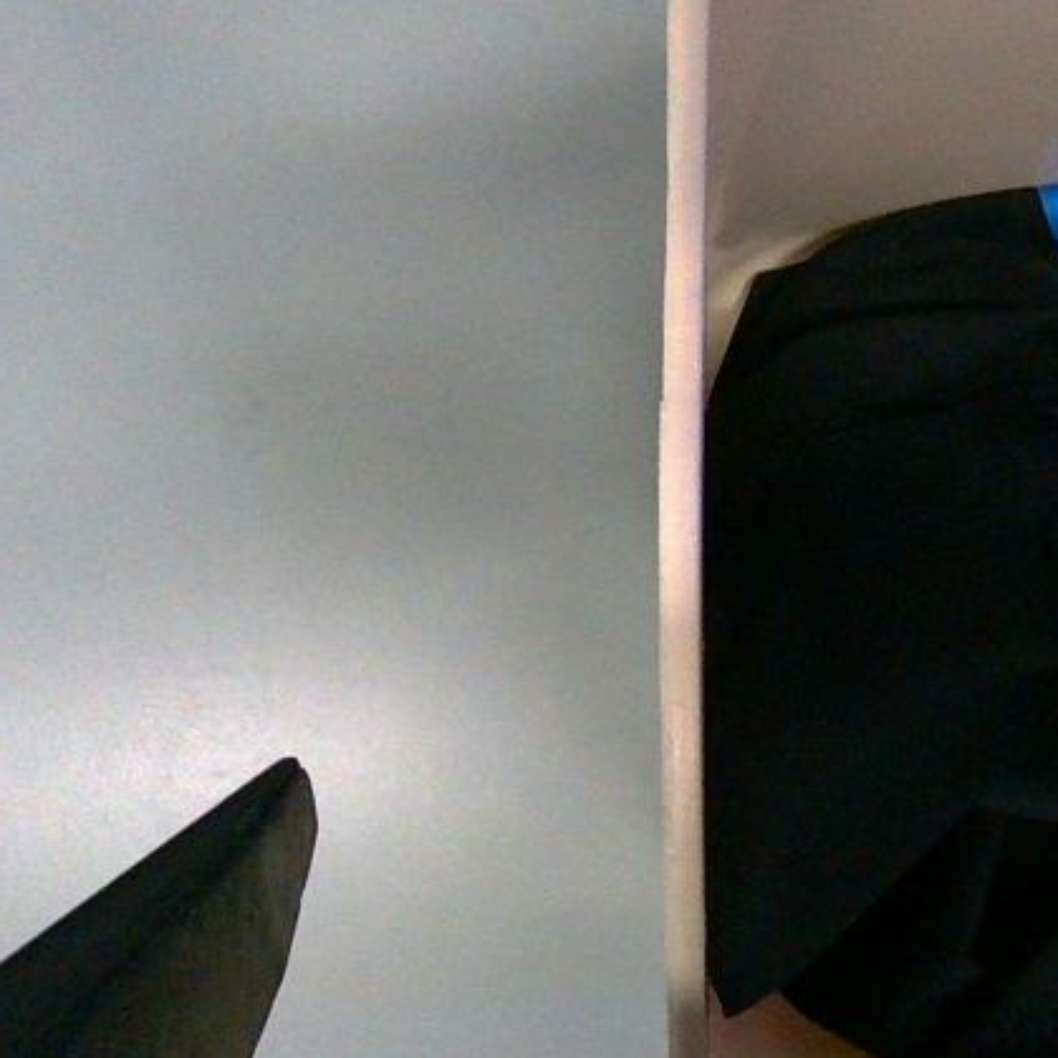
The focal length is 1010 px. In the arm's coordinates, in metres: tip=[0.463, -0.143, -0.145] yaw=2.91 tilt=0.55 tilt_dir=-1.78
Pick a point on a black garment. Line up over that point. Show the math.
Black garment: at (1041, 559)
Spot straight below the gripper: (651, 696)
Offset right in the picture ≈ 0.100 m
Offset up in the picture ≈ 0.042 m
Picture right, in the arm's axes = (cos(yaw), sin(yaw)) = (cos(2.91), sin(2.91)) = (-0.973, 0.230)
Picture up, in the arm's axes = (-sin(yaw), cos(yaw)) = (-0.230, -0.973)
Move = offset right × picture right + offset up × picture up = 0.100 × (-0.973, 0.230) + 0.042 × (-0.230, -0.973) = (-0.107, -0.018) m
New position = tip + move = (0.463, -0.143) + (-0.107, -0.018) = (0.356, -0.161) m
Distance to move = √((-0.107)² + (-0.018)²) = 0.109 m
Lined up to begin with (within 0.02 m)? 0.109 ≥ 0.02, so no
